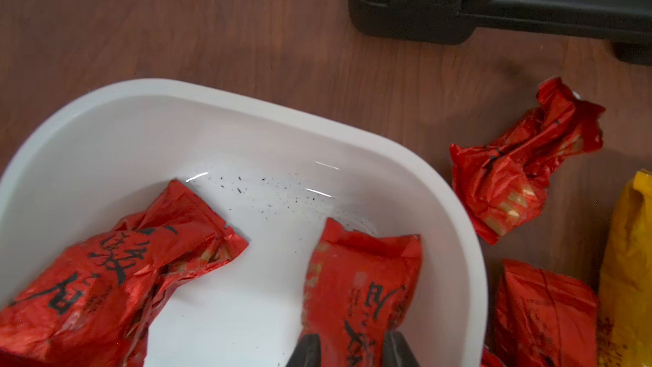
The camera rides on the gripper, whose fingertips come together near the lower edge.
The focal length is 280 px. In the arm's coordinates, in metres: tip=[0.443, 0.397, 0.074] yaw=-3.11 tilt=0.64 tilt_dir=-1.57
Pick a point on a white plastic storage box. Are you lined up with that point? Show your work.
White plastic storage box: pixel (277, 166)
Going straight down, the gripper lands at: (356, 350)
Gap right in the image ≈ -0.042 m
Gap up in the image ≈ 0.071 m
Image right, in the arm's axes = (cos(yaw), sin(yaw)) = (cos(-3.11), sin(-3.11)) = (-1.000, -0.032)
Image up, in the arm's axes = (-sin(yaw), cos(yaw)) = (0.032, -1.000)
Move = gap right · image right + gap up · image up = -0.042 · (-1.000, -0.032) + 0.071 · (0.032, -1.000) = (0.044, -0.070) m
Goal = tip + move = (0.443, 0.397) + (0.044, -0.070) = (0.487, 0.327) m
Length of the move = √(0.044² + (-0.070)²) = 0.083 m
Lined up (within 0.02 m)? 0.083 ≥ 0.02, so no
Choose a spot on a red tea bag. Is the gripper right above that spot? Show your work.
Red tea bag: pixel (61, 346)
Going straight down, the gripper lands at: (356, 350)
Gap right in the image ≈ -0.100 m
Gap up in the image ≈ 0.001 m
Image right, in the arm's axes = (cos(yaw), sin(yaw)) = (cos(-3.11), sin(-3.11)) = (-1.000, -0.032)
Image up, in the arm's axes = (-sin(yaw), cos(yaw)) = (0.032, -1.000)
Move = gap right · image right + gap up · image up = -0.100 · (-1.000, -0.032) + 0.001 · (0.032, -1.000) = (0.100, 0.002) m
Goal = tip + move = (0.443, 0.397) + (0.100, 0.002) = (0.543, 0.399) m
Length of the move = √(0.100² + 0.002²) = 0.100 m
Lined up (within 0.02 m)? 0.100 ≥ 0.02, so no
